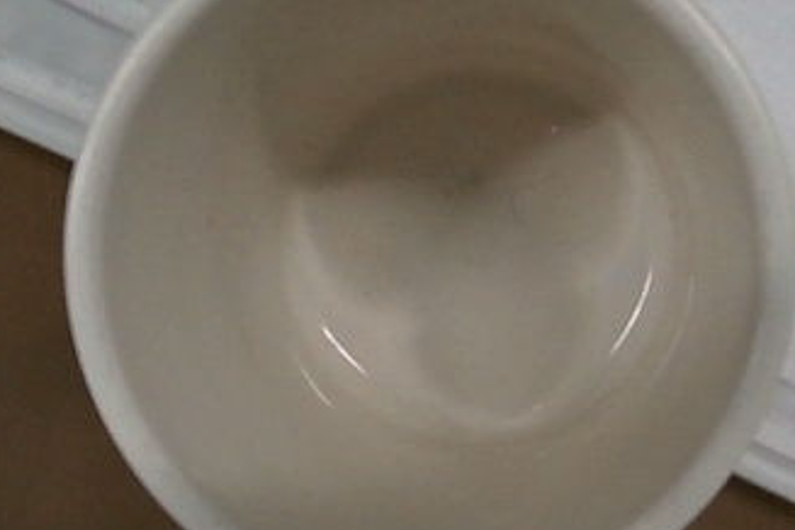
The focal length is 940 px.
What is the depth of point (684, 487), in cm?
11.7
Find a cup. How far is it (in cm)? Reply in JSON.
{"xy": [431, 217], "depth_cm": 18.5}
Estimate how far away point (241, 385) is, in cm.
15.4
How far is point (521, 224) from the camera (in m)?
0.184
